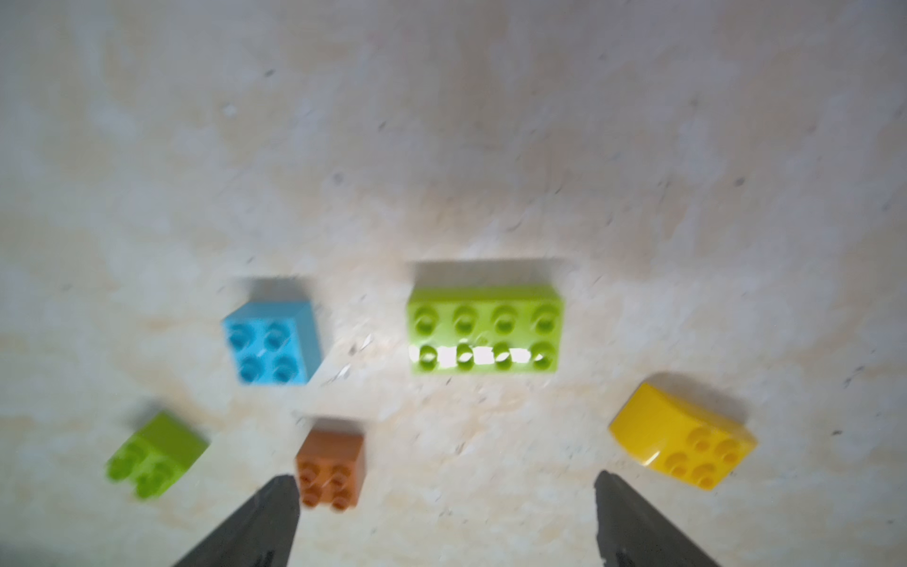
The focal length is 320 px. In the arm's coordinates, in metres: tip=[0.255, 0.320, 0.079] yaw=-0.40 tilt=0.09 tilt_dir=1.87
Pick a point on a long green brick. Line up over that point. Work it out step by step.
Long green brick: pixel (476, 329)
Where the gripper would land: (456, 376)
Error right in the image ≈ 0.008 m
Error up in the image ≈ 0.022 m
Image right, in the arm's axes = (cos(yaw), sin(yaw)) = (cos(-0.40), sin(-0.40)) = (0.921, -0.389)
Image up, in the arm's axes = (-sin(yaw), cos(yaw)) = (0.389, 0.921)
Move = error right × image right + error up × image up = 0.008 × (0.921, -0.389) + 0.022 × (0.389, 0.921) = (0.016, 0.017) m
Target = tip + move = (0.255, 0.320) + (0.016, 0.017) = (0.271, 0.337) m
Distance to move = √(0.016² + 0.017²) = 0.023 m
Lined up to begin with (within 0.02 m)? 0.023 ≥ 0.02, so no
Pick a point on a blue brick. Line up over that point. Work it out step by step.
Blue brick: pixel (272, 335)
Where the gripper would land: (456, 376)
Error right in the image ≈ -0.080 m
Error up in the image ≈ 0.015 m
Image right, in the arm's axes = (cos(yaw), sin(yaw)) = (cos(-0.40), sin(-0.40)) = (0.921, -0.389)
Image up, in the arm's axes = (-sin(yaw), cos(yaw)) = (0.389, 0.921)
Move = error right × image right + error up × image up = -0.080 × (0.921, -0.389) + 0.015 × (0.389, 0.921) = (-0.068, 0.045) m
Target = tip + move = (0.255, 0.320) + (-0.068, 0.045) = (0.187, 0.365) m
Distance to move = √((-0.068)² + 0.045²) = 0.082 m
Lined up to begin with (within 0.02 m)? 0.082 ≥ 0.02, so no
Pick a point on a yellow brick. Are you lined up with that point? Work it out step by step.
Yellow brick: pixel (681, 440)
Where the gripper would land: (456, 376)
Error right in the image ≈ 0.106 m
Error up in the image ≈ -0.031 m
Image right, in the arm's axes = (cos(yaw), sin(yaw)) = (cos(-0.40), sin(-0.40)) = (0.921, -0.389)
Image up, in the arm's axes = (-sin(yaw), cos(yaw)) = (0.389, 0.921)
Move = error right × image right + error up × image up = 0.106 × (0.921, -0.389) + (-0.031) × (0.389, 0.921) = (0.086, -0.070) m
Target = tip + move = (0.255, 0.320) + (0.086, -0.070) = (0.341, 0.250) m
Distance to move = √(0.086² + (-0.070)²) = 0.111 m
Lined up (within 0.02 m)? 0.111 ≥ 0.02, so no
